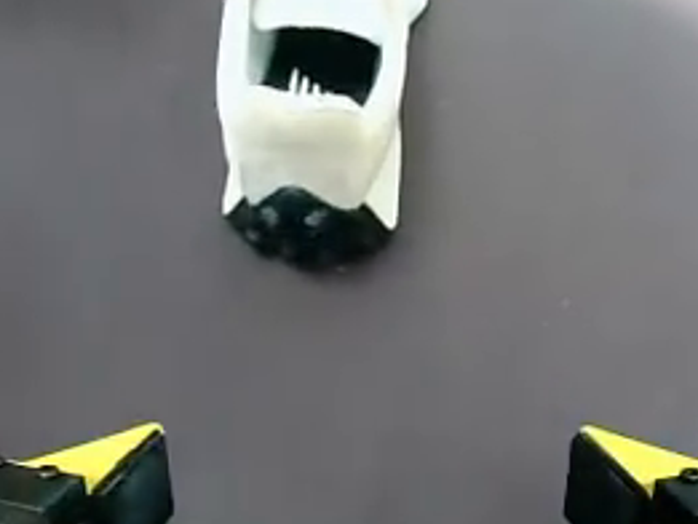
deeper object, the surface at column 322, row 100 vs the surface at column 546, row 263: surface at column 546, row 263
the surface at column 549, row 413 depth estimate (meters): 0.284
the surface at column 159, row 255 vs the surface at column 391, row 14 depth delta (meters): 0.058
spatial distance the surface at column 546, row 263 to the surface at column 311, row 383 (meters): 0.145
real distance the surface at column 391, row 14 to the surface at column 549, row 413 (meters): 0.221
